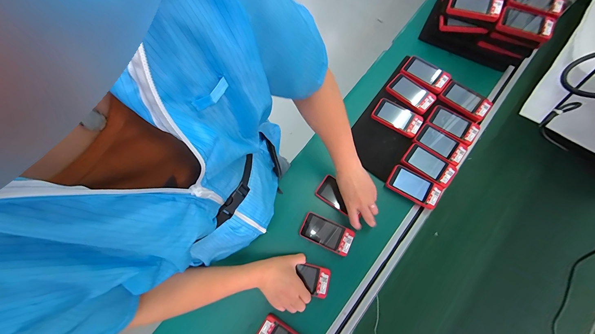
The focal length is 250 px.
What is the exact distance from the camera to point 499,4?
2.029ft

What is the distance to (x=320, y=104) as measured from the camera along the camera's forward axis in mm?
416

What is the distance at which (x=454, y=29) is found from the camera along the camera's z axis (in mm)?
671

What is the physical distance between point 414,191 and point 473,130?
0.222m

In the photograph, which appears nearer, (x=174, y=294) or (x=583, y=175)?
(x=174, y=294)

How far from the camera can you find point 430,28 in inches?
29.33

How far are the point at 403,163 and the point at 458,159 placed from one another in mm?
132

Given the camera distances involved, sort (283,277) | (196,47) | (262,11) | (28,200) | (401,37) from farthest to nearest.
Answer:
(401,37), (283,277), (262,11), (196,47), (28,200)

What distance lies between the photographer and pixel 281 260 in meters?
0.537

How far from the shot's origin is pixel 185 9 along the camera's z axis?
0.617 ft

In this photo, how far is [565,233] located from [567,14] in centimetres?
66.8

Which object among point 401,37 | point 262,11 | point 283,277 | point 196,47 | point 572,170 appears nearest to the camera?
point 196,47

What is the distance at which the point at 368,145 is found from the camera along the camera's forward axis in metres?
0.658

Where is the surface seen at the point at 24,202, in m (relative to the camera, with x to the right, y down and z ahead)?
(-0.168, 0.022, 0.155)

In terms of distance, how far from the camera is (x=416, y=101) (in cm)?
66.0

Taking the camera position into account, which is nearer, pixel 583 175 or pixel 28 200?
pixel 28 200

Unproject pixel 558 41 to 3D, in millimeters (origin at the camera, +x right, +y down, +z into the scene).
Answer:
(787, -378, 757)

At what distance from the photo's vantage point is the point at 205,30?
205 mm

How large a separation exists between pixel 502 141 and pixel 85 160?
849 mm

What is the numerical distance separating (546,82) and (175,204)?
0.774m

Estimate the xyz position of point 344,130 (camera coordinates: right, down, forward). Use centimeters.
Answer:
(8.7, -6.6, 46.2)

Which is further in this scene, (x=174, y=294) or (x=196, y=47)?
(x=174, y=294)

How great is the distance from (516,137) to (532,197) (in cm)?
16.0
